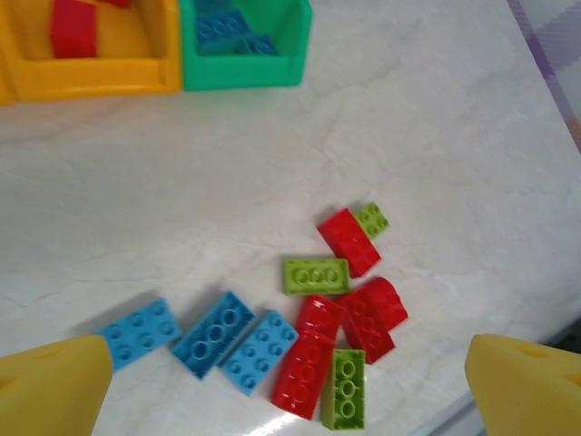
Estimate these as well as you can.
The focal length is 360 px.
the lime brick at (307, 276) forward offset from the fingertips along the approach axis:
20 cm
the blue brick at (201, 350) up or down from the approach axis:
down
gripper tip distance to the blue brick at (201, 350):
20 cm
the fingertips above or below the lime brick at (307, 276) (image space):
below
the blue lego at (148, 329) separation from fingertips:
20 cm
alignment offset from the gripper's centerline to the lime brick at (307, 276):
right: 2 cm / down: 12 cm
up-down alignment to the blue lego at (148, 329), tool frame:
down: 11 cm
